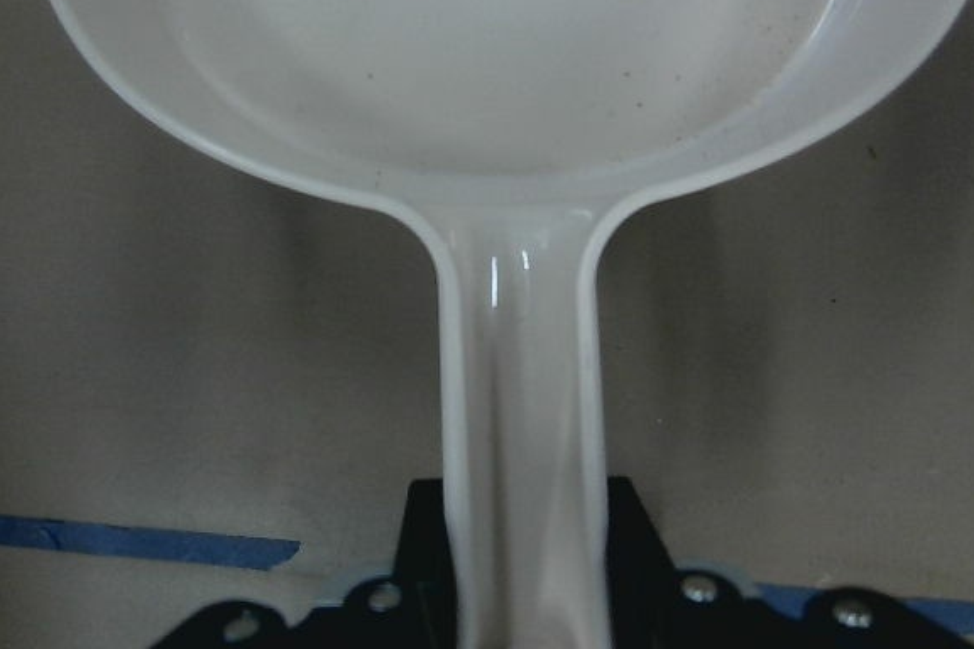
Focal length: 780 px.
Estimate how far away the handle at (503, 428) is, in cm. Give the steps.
True size ~ 2.9 cm
Endpoints: (444, 429), (603, 427)
Apparent size = sqrt((603 - 444)**2 + (429 - 427)**2) = 159 px
Distance from the camera = focal length * true size / apparent size = 780 * 2.9 / 159 = 14.2 cm
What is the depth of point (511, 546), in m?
0.14
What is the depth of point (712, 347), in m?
0.23
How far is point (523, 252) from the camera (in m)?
0.15
